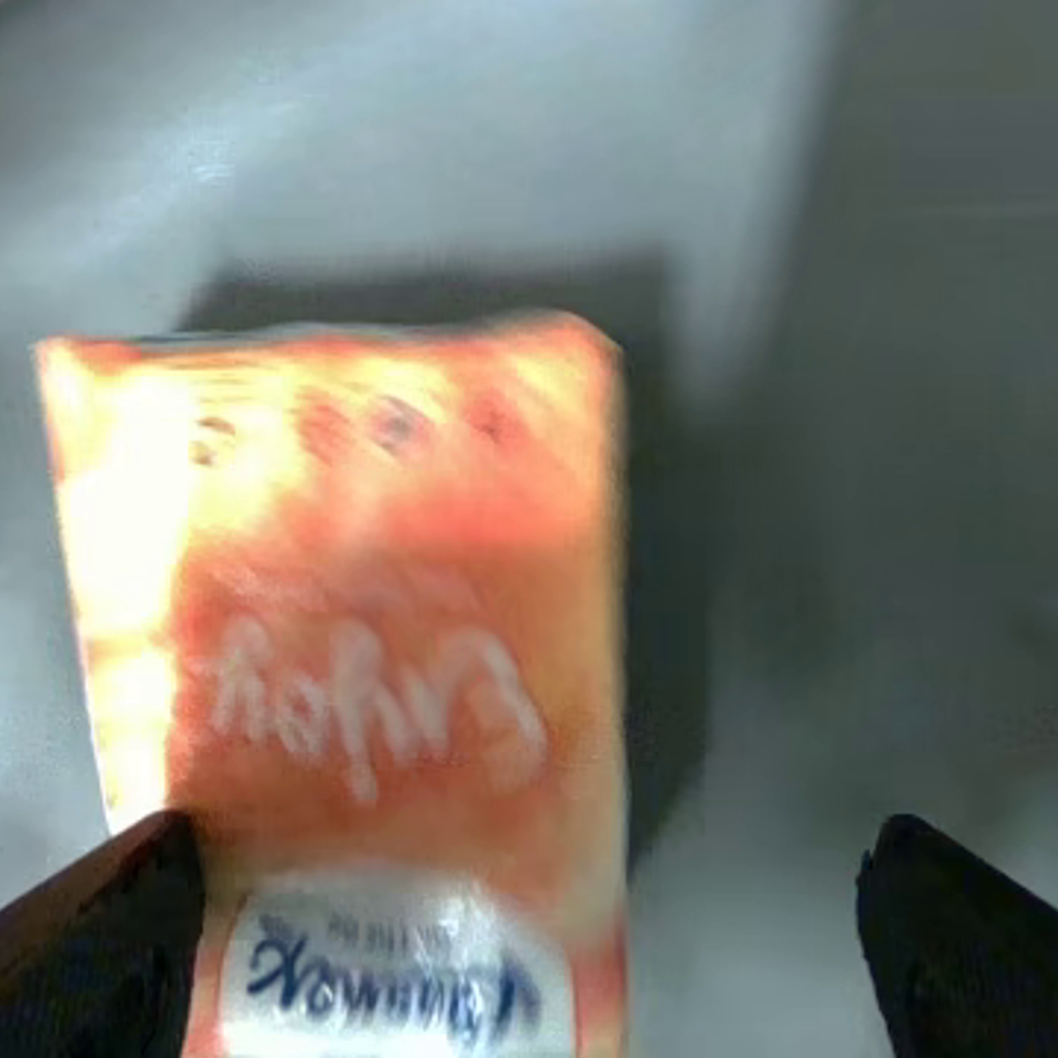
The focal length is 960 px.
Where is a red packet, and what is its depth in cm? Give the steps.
Location: (336, 486)
Edge pixels: (88, 709), (619, 683)
Apparent size = √((619 - 88)² + (709 - 683)²) = 532 px
Real size ≈ 5.1 cm
Distance = focal length × real size / apparent size = 960 × 5.1 / 532 = 9.2 cm
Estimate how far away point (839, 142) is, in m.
0.11
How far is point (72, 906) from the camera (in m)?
0.07
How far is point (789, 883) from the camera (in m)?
0.12
